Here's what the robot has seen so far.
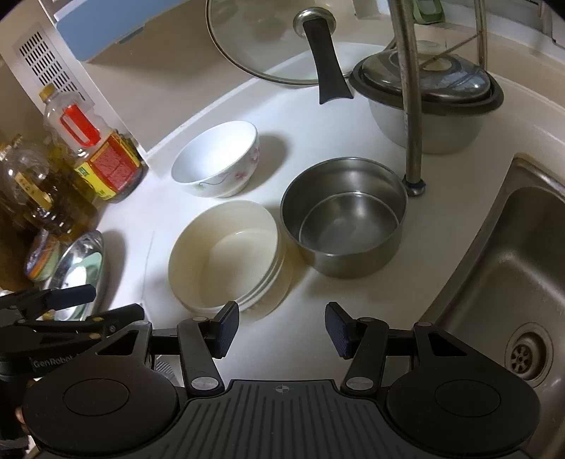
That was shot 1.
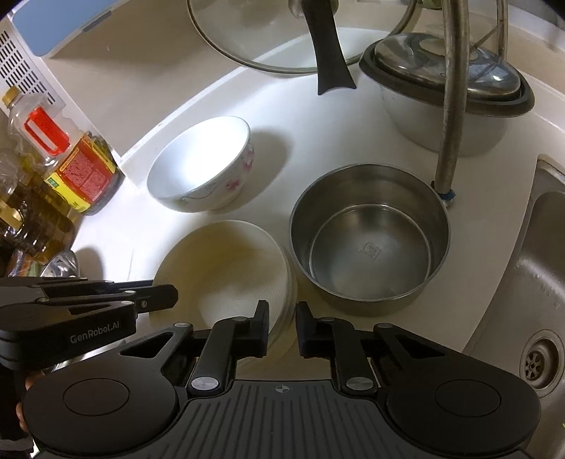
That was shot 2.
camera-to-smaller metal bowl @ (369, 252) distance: 206 mm.
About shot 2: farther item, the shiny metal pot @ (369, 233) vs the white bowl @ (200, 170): The white bowl.
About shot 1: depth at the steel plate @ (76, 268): 394 mm.
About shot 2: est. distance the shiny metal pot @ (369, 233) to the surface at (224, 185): 137 mm.
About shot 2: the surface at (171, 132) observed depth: 363 mm.
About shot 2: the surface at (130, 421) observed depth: 38 mm.
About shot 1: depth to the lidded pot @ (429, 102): 196 mm.
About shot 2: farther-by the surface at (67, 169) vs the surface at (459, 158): 96 mm.
